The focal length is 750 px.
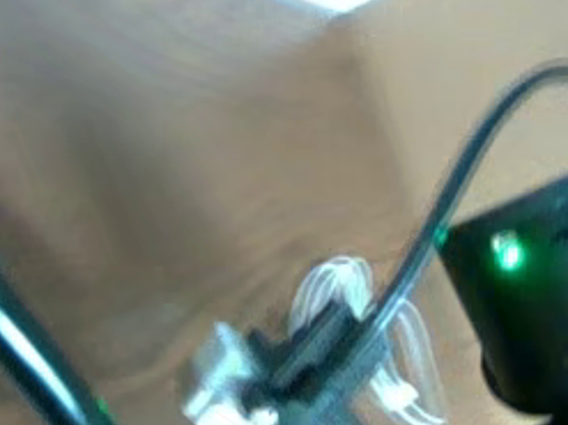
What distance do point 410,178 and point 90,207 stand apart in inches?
20.06

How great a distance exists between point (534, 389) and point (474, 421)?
61.5 cm

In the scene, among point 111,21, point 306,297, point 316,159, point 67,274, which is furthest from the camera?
point 316,159

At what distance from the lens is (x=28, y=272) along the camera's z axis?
15.36 inches

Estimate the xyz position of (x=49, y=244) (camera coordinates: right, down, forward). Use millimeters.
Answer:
(-133, 18, 409)

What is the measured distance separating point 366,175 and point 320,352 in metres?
0.620

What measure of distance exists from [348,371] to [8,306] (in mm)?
161

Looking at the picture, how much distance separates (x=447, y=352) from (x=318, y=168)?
0.824 feet

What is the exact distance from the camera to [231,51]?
0.667 meters

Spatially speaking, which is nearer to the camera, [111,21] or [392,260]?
[111,21]

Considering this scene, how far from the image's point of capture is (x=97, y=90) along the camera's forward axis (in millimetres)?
493

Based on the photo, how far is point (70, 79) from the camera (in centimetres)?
47.4

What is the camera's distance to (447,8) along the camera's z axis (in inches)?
34.24

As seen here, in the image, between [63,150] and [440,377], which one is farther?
[440,377]

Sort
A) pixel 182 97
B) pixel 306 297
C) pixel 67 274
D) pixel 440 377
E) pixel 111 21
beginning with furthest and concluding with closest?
pixel 440 377
pixel 306 297
pixel 182 97
pixel 111 21
pixel 67 274

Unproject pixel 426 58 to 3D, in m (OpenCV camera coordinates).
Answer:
(0.155, -0.172, 0.880)

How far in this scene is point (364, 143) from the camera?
0.844 metres

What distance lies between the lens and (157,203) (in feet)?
1.661

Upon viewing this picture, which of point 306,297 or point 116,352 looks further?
point 306,297

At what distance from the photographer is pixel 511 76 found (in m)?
0.841

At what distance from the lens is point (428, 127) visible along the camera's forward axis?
2.881ft

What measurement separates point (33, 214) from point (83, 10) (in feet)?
0.578

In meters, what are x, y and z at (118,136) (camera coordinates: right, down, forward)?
(-0.112, -0.051, 0.495)
